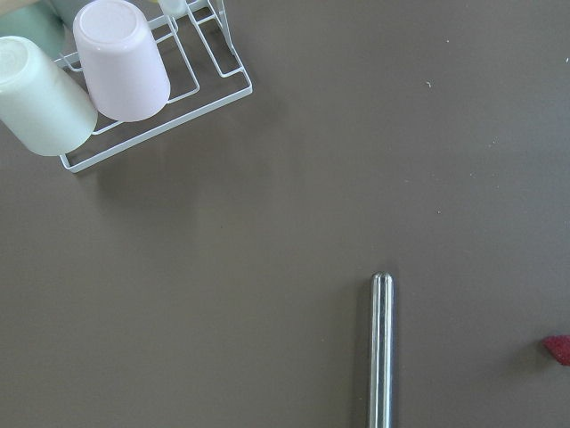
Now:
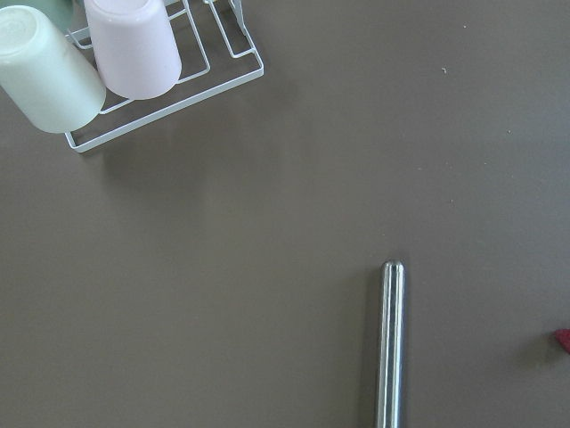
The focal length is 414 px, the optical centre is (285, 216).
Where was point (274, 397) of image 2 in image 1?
[268, 409]
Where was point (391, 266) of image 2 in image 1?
[380, 277]
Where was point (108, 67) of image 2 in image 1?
[98, 92]
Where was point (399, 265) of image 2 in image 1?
[388, 276]
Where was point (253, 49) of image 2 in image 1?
[241, 68]
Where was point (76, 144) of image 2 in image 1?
[70, 164]
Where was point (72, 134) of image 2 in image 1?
[67, 155]
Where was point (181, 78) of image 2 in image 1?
[170, 98]
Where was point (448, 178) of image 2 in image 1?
[434, 190]
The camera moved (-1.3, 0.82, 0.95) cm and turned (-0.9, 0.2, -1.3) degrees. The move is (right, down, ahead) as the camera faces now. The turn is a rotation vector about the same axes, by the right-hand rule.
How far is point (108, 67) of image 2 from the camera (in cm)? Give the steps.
Match in image 1: (98, 92)
Lens distortion: small
Corrected for the turn = (98, 92) rotated by (0.9, -0.2, 1.3) degrees = (98, 80)
Shift in y = 80 - 67 = 13 px
Pixels from centre = 80 - 216 = -136 px
Depth = (focal length * move down - pixels from centre * move ahead) / shift = (414 * 0.82 - (-136) * 0.95) / 13 = (339.48 - (-129.2)) / 13 = 468.68 / 13 = 36.1 cm
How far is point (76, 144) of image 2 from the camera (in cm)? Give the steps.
Match in image 1: (70, 164)
Lens distortion: small
Corrected for the turn = (70, 164) rotated by (0.9, -0.2, 1.3) degrees = (69, 152)
Shift in y = 152 - 144 = 8 px, too small to triangulate
Depth by eye: about 45.5 cm
